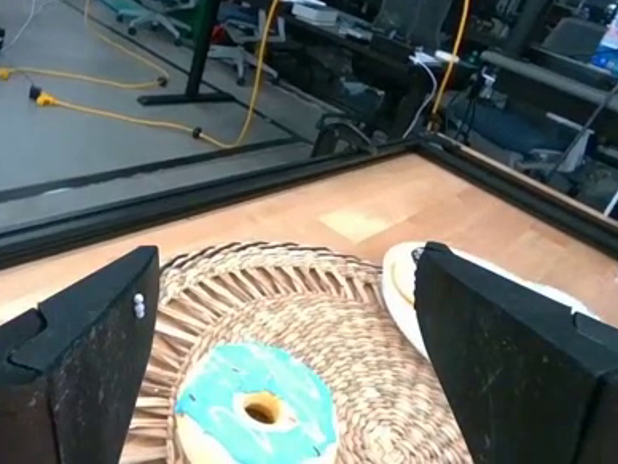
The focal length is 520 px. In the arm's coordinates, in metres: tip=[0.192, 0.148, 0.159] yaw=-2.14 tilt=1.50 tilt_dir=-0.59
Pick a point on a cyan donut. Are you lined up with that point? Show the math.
Cyan donut: pixel (250, 401)
Going straight down, the gripper lands: below the image
Error right in the image: about 0.034 m
Error up in the image: about 0.092 m
Image right, in the arm's axes = (cos(yaw), sin(yaw)) = (cos(-2.14), sin(-2.14)) = (-0.539, -0.842)
Image up, in the arm's axes = (-sin(yaw), cos(yaw)) = (0.842, -0.539)
Move = error right * image right + error up * image up = 0.034 * (-0.539, -0.842) + 0.092 * (0.842, -0.539) = (0.059, -0.078) m
Target = tip + move = (0.192, 0.148) + (0.059, -0.078) = (0.251, 0.070) m
Distance to move = sqrt(0.059^2 + (-0.078)^2) = 0.098 m
Lined up (within 0.02 m)? 0.098 >= 0.02, so no
